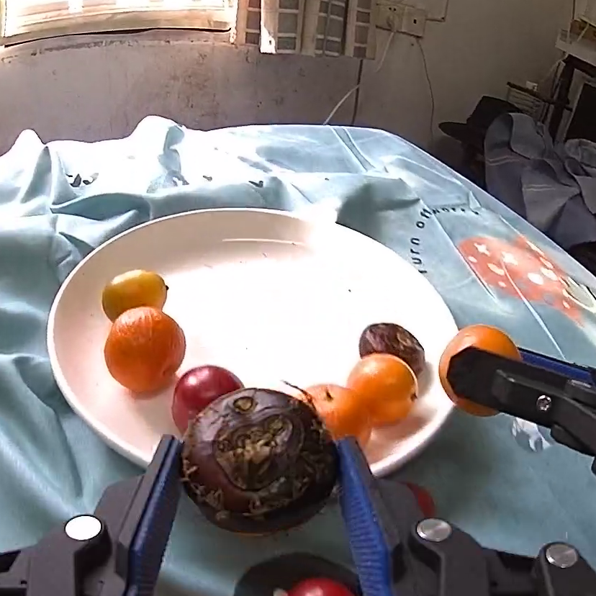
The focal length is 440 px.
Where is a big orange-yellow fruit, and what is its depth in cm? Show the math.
Position in the image: (147, 341)
Edge pixels: (122, 384), (164, 313)
Apparent size = √((164 - 122)² + (384 - 313)²) = 82 px
True size ≈ 4.4 cm
Depth = focal length · true size / apparent size = 440 · 4.4 / 82 = 23.6 cm
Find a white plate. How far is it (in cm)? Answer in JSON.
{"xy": [275, 296], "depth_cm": 32.4}
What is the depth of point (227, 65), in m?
0.93
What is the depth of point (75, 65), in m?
0.80
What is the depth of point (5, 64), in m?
0.72
